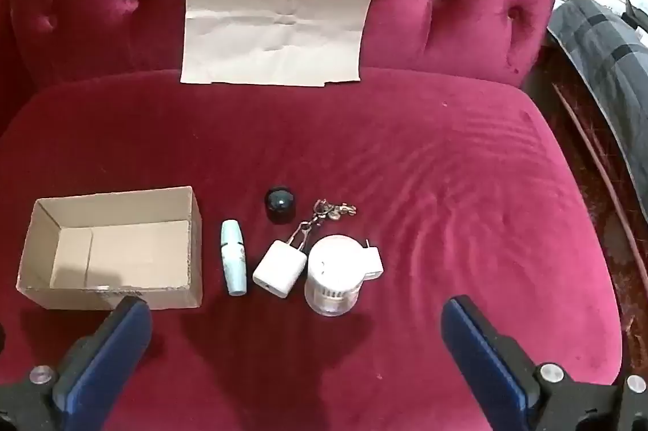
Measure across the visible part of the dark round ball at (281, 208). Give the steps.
Actual size ≈ 4.5 cm
Opposite edges: (277, 187), (284, 224)
Size in pixels = √((284 - 277)² + (224 - 187)²) = 38 px
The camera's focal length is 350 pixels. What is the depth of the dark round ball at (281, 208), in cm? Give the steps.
Depth = focal length × actual size / size in pixels = 350 × 4.5 / 38 = 41.4 cm
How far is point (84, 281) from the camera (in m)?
0.361
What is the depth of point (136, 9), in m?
0.513
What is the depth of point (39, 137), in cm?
49.0
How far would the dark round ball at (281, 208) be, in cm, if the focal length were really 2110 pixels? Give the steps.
Depth = focal length × actual size / size in pixels = 2110 × 4.5 / 38 = 249.9 cm
